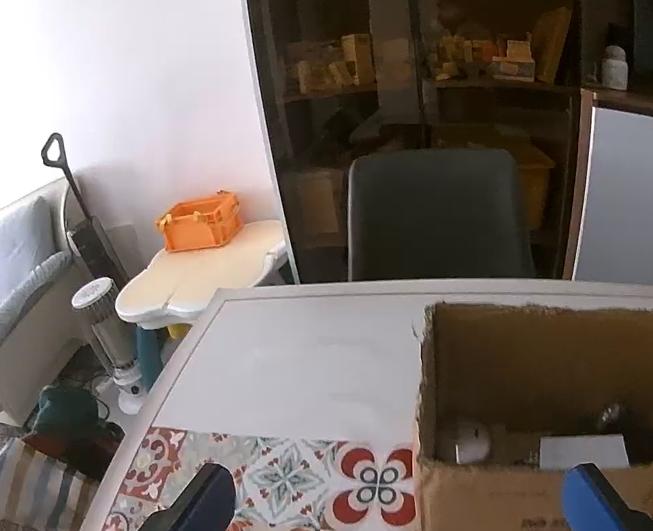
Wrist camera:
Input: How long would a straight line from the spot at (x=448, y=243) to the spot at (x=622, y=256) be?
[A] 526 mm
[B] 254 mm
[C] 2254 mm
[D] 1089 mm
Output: A
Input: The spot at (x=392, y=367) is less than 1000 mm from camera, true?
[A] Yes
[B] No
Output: A
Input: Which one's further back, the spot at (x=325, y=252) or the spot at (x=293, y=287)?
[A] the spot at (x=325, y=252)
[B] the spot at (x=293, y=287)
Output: A
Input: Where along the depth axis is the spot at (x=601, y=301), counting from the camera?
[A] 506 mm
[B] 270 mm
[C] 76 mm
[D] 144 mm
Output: A
